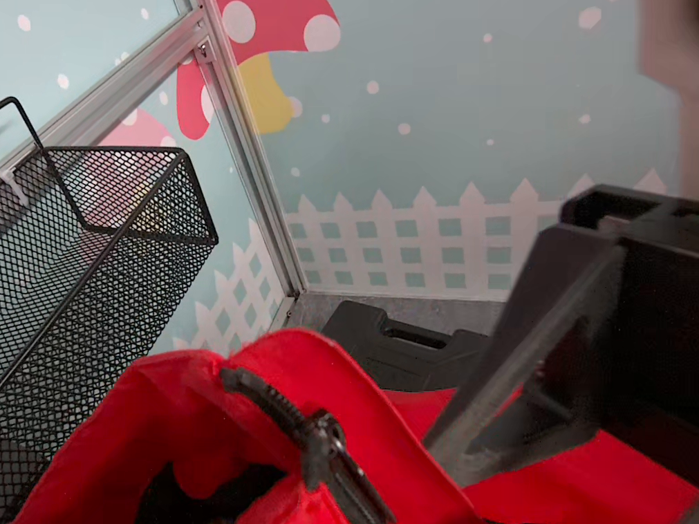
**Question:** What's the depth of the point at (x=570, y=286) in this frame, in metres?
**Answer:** roughly 0.138 m

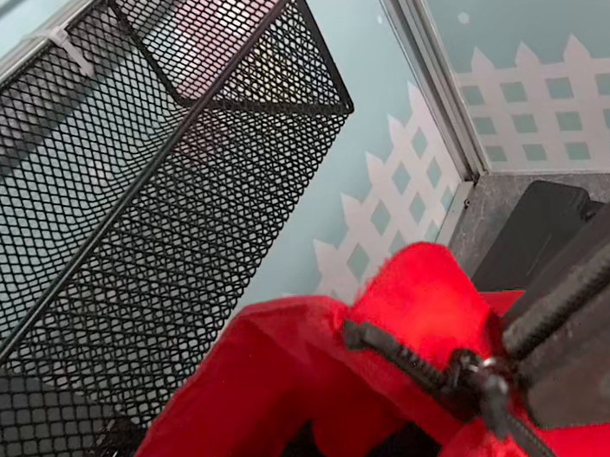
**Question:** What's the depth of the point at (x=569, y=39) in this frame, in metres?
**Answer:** roughly 0.593 m

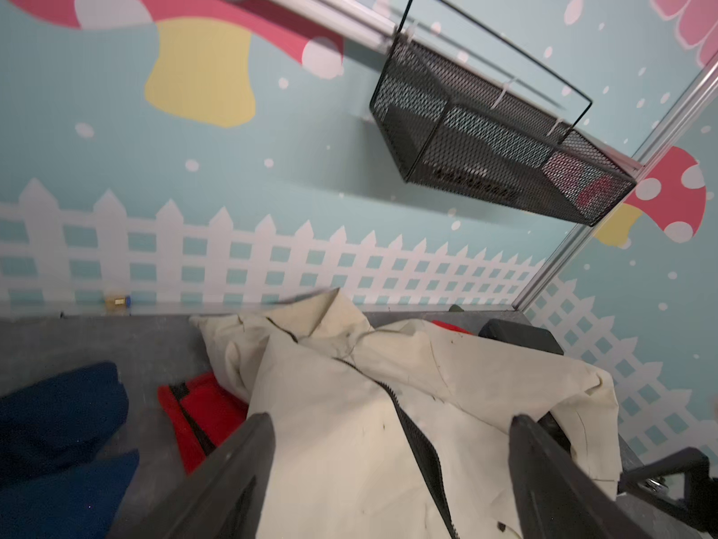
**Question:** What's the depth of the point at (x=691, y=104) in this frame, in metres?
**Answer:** roughly 0.541 m

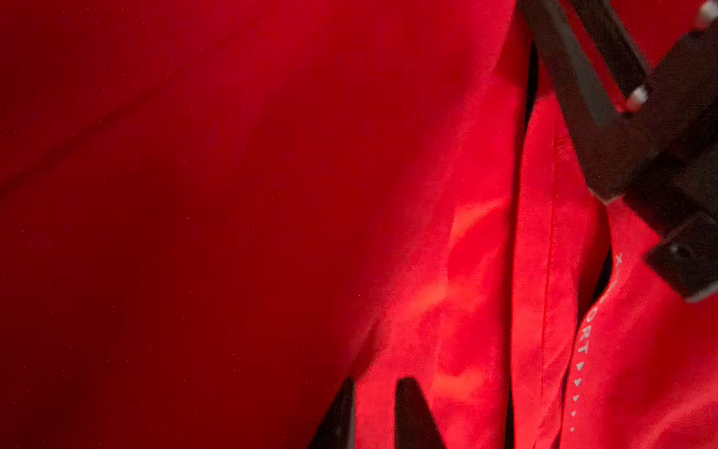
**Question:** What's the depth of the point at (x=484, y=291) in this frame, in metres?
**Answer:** roughly 0.149 m

